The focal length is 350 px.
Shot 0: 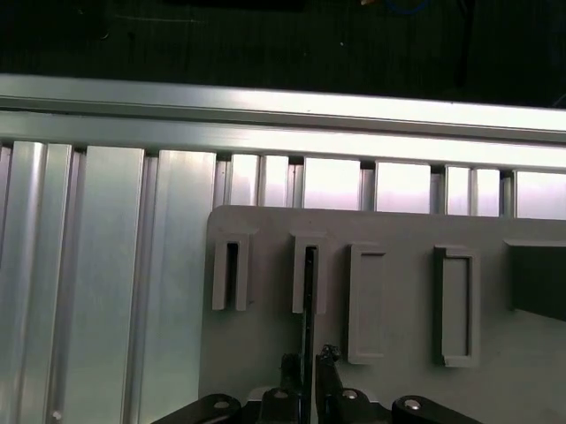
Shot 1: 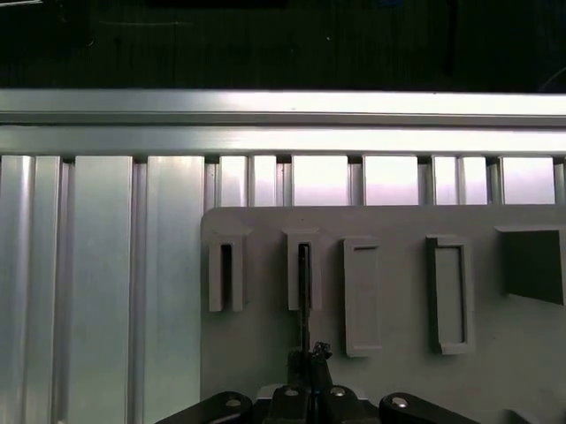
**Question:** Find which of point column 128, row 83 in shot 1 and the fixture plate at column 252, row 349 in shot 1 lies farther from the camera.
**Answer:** Point column 128, row 83 in shot 1

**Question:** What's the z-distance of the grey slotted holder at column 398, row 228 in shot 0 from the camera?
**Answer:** 0.184m

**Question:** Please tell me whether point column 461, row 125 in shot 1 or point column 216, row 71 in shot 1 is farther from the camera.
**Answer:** Point column 216, row 71 in shot 1

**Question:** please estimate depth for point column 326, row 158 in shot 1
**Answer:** 0.193m

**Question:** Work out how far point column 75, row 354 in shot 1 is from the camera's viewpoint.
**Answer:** 0.184m

